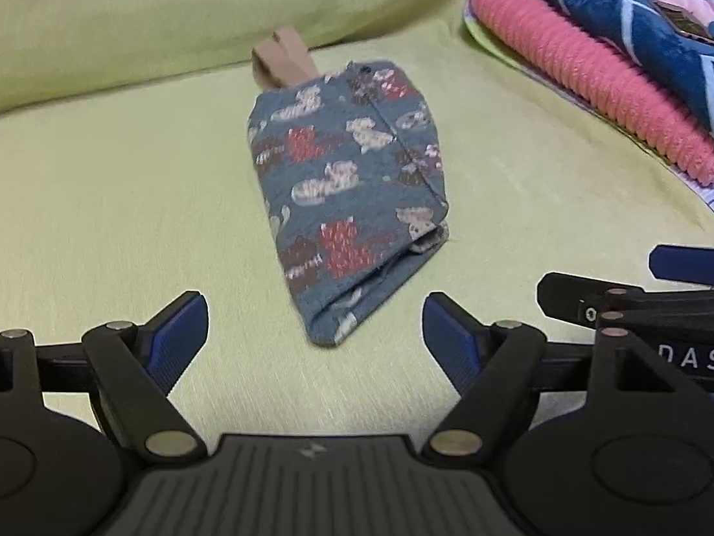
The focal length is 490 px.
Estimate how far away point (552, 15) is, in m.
0.613
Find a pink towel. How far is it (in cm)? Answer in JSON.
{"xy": [575, 59], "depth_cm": 56.8}
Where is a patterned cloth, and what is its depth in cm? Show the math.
Position in the image: (345, 150)
Edge pixels: (270, 223), (443, 178)
Size in the image = √((443 − 270)² + (223 − 178)²) = 179 px
Actual size ≈ 14.1 cm
Distance from the camera = focal length × actual size ÷ size in the image = 490 × 14.1 ÷ 179 = 38.6 cm
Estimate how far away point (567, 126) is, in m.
0.543
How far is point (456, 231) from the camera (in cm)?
38.8
